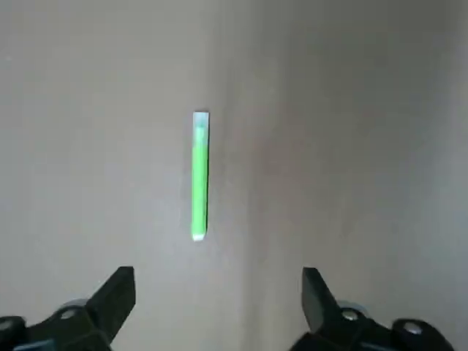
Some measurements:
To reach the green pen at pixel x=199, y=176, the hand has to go left.
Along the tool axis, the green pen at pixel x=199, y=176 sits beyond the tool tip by six inches.
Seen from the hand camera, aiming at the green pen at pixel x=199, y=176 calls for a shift up.
